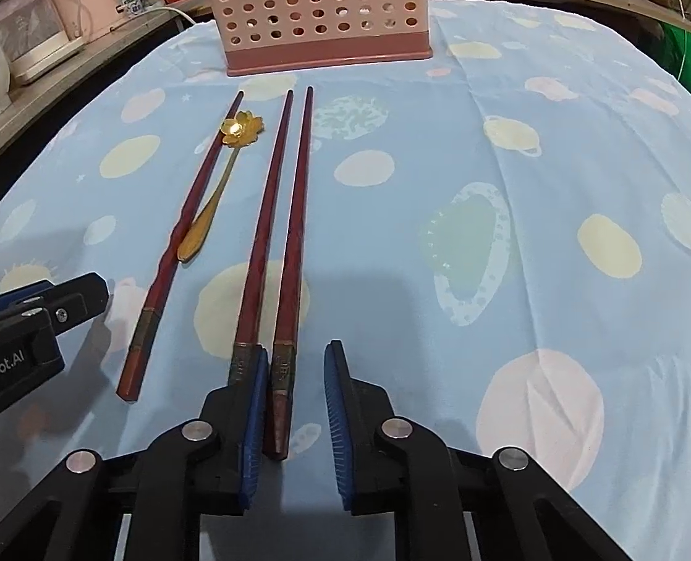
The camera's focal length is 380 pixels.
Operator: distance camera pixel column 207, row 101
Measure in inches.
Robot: 10.5 inches or so.
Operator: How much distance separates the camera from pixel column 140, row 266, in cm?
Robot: Approximately 16.6 centimetres.
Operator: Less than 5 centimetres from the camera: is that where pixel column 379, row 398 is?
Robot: no
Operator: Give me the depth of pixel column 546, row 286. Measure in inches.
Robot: The depth is 5.2 inches.
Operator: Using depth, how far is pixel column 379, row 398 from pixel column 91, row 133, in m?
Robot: roughly 0.343 metres
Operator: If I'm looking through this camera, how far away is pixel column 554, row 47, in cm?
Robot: About 28.5 centimetres.
